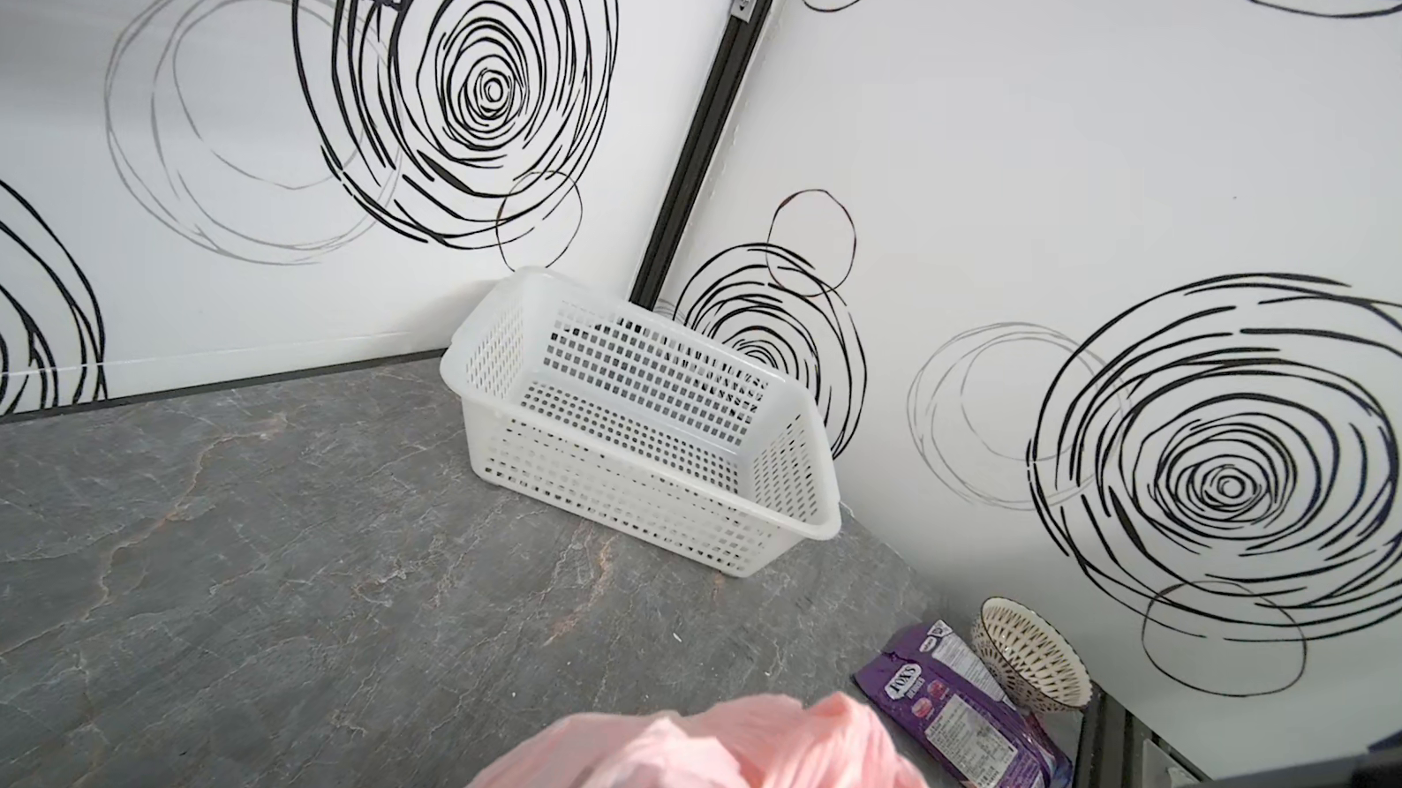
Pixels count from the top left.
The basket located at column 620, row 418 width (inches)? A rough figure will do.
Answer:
~14 inches
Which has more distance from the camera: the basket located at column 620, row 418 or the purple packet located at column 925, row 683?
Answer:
the basket
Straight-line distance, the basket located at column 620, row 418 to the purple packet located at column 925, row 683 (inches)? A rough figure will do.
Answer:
~16 inches
